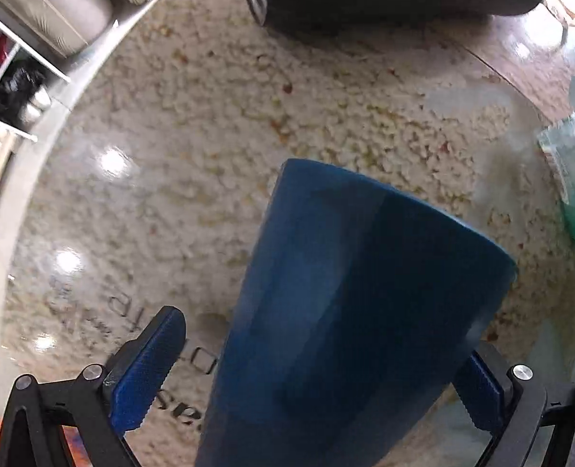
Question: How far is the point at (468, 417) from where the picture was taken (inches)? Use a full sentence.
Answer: In this image, the depth of the point at (468, 417) is roughly 4.7 in.

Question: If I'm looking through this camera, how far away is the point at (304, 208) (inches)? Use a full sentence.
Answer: The z-distance from the camera to the point at (304, 208) is 2.6 in.

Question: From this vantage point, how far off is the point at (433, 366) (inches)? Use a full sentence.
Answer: The distance between the camera and the point at (433, 366) comes out to 2.3 in.

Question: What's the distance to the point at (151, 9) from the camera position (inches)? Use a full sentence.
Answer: From where the picture was taken, the point at (151, 9) is about 5.1 in away.

